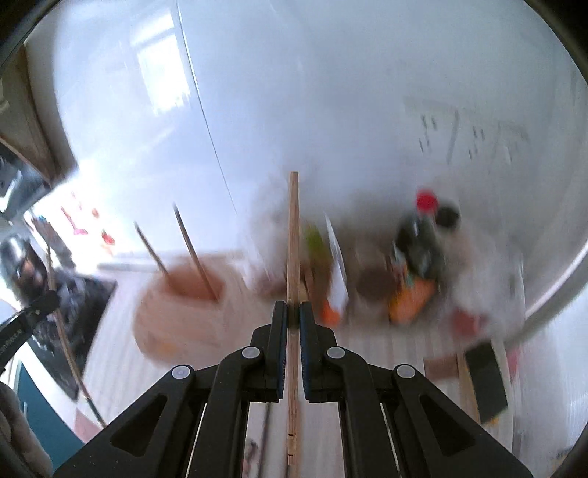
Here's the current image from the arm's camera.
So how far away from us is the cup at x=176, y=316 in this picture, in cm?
The camera is 21.0cm from the cup at x=176, y=316.
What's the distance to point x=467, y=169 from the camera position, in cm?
Looks like 24.7cm.
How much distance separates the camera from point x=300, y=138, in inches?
Somewhere near 10.3in.
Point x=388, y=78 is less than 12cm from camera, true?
no
